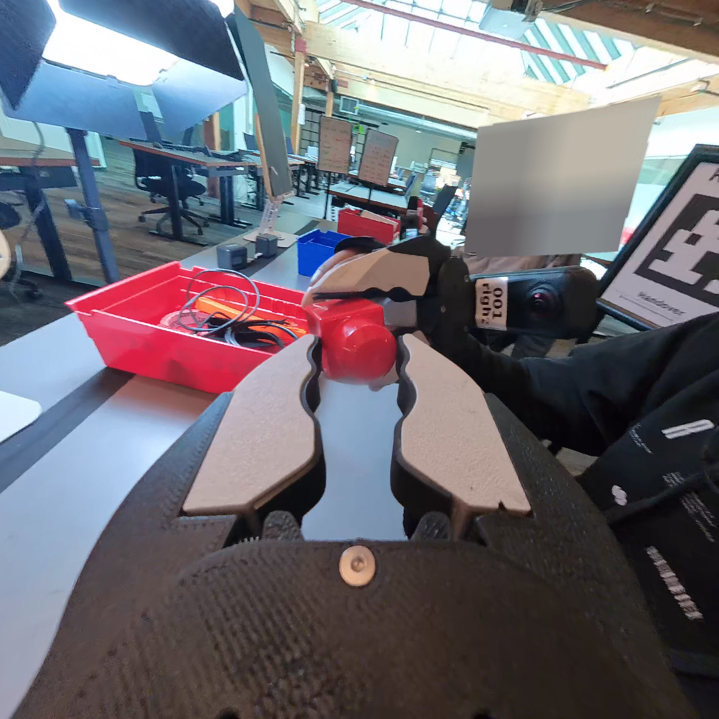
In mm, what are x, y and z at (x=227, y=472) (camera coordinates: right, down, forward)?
(-30, 26, 69)

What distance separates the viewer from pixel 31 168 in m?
1.401

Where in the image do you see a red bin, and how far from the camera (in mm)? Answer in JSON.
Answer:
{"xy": [128, 330], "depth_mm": 383}

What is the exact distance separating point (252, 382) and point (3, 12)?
1.685 ft

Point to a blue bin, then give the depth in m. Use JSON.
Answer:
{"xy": [311, 257], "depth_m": 0.861}

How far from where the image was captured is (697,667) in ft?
0.718

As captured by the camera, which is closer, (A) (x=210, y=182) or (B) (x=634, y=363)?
(B) (x=634, y=363)

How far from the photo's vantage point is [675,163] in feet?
14.717

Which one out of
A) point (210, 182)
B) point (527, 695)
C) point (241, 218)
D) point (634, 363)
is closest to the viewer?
point (527, 695)

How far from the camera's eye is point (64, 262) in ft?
6.299

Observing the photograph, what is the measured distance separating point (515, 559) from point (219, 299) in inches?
24.26

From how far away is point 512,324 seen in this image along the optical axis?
0.723 feet

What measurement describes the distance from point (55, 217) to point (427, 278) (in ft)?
13.691

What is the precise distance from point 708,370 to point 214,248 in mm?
1085

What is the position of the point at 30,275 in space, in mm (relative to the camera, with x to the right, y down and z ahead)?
(-2121, -540, 1945)

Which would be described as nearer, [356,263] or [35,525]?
[356,263]

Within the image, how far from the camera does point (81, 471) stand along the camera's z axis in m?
0.313

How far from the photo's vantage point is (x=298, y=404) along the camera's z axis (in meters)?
0.088

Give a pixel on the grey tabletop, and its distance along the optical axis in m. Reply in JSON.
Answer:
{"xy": [97, 447], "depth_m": 0.338}

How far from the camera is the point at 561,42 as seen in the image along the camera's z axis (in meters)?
4.245
